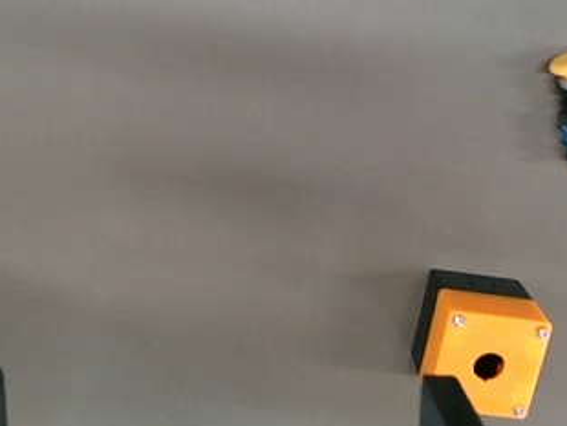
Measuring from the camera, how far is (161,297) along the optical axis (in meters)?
0.55

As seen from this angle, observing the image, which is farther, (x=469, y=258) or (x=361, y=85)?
(x=469, y=258)

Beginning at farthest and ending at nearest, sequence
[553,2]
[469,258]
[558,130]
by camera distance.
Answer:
[469,258]
[558,130]
[553,2]

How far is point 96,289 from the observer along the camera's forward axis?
0.55 meters

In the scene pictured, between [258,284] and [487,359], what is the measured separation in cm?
17.2

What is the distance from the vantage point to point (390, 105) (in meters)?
0.50

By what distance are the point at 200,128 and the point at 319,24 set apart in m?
0.11

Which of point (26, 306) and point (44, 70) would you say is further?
point (26, 306)

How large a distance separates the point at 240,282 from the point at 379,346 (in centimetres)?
12.1

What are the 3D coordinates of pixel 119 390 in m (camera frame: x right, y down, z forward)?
(-0.131, 0.140, 0.580)

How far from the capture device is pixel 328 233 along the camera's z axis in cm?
53.2

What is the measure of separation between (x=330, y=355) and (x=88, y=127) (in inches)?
10.07

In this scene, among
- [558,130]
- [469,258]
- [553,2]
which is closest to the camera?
[553,2]

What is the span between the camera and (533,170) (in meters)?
0.52

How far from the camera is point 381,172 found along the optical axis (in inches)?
20.24

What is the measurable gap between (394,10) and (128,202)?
0.23 meters

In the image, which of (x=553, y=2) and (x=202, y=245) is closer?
(x=553, y=2)

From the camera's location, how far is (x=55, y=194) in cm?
51.7

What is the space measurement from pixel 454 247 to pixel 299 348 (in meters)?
0.14

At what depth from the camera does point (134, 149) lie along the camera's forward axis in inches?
19.86

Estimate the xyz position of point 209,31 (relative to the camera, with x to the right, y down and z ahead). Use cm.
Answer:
(-5.1, -12.4, 47.4)

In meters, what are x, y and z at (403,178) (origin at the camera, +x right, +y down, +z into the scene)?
(0.087, -0.026, 0.516)

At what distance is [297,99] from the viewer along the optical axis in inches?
19.41
